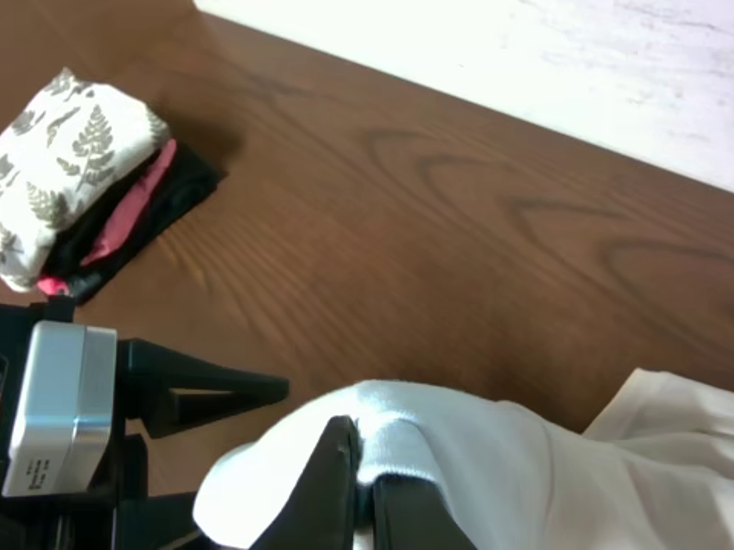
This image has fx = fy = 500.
Q1. Checking: how far is the surface at (x=61, y=129) from the surface at (x=534, y=174)?
A1. 48 centimeters

Q2. Tell me if the surface at (x=104, y=197) is beyond 28 centimeters from the camera.
A2. yes

Q3. Need depth of the surface at (x=271, y=327) from the camera.
A3. 47 centimeters

